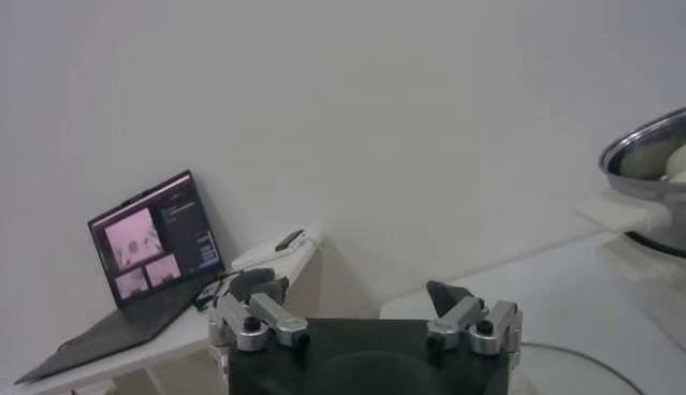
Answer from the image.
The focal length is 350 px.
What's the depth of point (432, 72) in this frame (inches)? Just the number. 26.2
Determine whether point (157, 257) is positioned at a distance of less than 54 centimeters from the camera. No.
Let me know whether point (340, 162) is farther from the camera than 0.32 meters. Yes.
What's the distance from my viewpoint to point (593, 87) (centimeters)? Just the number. 61.4
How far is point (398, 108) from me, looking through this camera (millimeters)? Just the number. 696
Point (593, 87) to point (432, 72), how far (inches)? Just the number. 11.0
